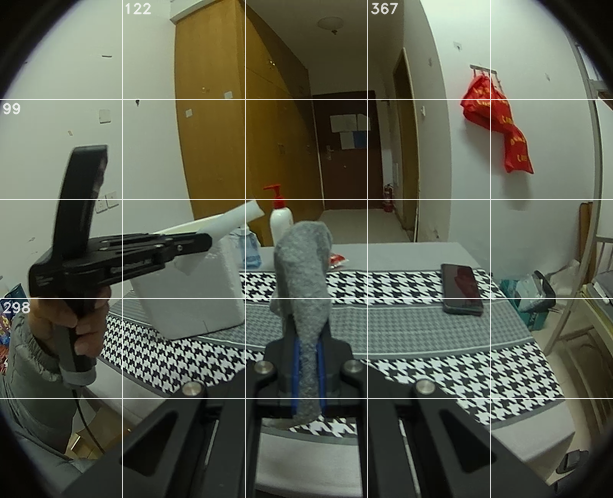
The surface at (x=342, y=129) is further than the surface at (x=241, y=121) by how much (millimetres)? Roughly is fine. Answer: 2093 mm.
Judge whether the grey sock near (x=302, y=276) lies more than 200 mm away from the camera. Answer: Nope.
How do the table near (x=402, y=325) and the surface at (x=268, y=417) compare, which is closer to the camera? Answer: The surface at (x=268, y=417).
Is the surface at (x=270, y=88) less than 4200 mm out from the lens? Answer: Yep.
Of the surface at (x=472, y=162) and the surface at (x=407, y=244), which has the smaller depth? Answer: The surface at (x=407, y=244).
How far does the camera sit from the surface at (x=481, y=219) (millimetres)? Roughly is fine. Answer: 1157 mm.
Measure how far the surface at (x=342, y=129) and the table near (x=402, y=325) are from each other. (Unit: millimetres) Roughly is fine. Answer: 3861 mm.
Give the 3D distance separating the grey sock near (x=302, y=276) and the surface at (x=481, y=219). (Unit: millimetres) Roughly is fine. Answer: 1544 mm.
